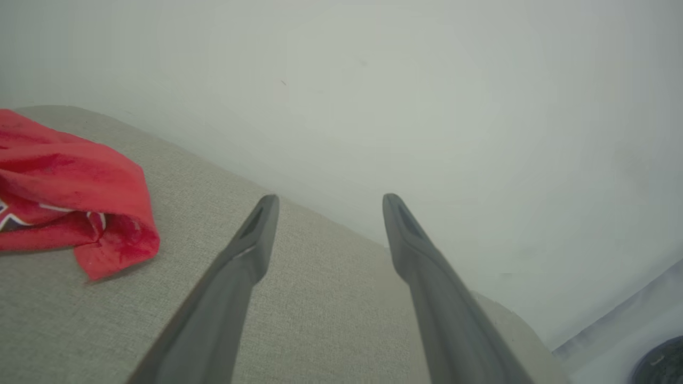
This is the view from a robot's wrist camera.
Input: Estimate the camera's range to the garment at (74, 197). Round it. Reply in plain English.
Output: Seen from the camera, the garment at (74, 197) lies at a depth of 0.20 m.
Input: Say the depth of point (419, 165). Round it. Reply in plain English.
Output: The camera sees point (419, 165) at a depth of 0.64 m.
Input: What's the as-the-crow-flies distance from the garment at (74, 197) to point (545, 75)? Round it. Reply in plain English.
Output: The estimated distance from point (545, 75) to the garment at (74, 197) is 0.80 m.
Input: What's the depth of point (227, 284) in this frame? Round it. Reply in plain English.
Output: Relative to the camera, point (227, 284) sits at a depth of 0.07 m.
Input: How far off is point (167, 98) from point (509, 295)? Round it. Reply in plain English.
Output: The estimated distance from point (167, 98) to point (509, 295) is 1.12 m.
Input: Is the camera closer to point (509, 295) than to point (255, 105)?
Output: No.
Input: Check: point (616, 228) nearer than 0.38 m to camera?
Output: No.
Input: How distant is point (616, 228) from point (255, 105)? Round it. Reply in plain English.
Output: The segment joining point (255, 105) and point (616, 228) has a length of 1.08 m.
